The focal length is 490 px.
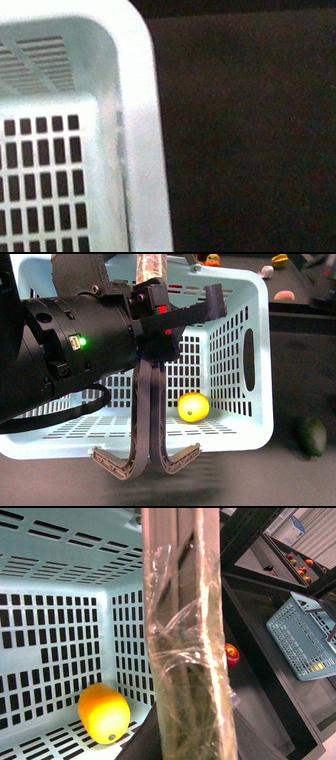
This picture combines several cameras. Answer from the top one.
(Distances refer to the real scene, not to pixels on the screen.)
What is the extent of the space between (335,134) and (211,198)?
15.3cm

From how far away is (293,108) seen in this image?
1.887ft

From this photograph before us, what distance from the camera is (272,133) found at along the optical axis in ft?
1.84

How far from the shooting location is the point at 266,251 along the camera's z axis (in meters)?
0.49

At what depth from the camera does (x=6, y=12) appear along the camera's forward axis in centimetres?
22.5

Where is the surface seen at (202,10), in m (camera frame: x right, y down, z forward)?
(0.048, -0.160, 0.673)

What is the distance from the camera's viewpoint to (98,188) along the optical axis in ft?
1.36

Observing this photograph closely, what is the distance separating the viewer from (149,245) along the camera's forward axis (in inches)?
8.54

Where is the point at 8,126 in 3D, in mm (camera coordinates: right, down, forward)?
(-138, 1, 413)

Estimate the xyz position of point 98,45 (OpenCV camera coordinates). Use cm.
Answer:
(-3.7, -4.3, 25.8)

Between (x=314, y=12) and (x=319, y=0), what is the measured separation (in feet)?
0.06

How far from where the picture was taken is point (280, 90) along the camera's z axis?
591 mm

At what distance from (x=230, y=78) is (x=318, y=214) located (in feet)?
0.64

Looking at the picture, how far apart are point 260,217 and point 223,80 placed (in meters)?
0.18

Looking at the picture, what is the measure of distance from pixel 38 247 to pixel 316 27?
0.44 metres

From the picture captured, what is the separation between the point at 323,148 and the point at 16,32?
0.40 m

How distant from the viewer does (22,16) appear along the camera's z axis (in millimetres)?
226

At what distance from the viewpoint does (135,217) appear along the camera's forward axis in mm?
219
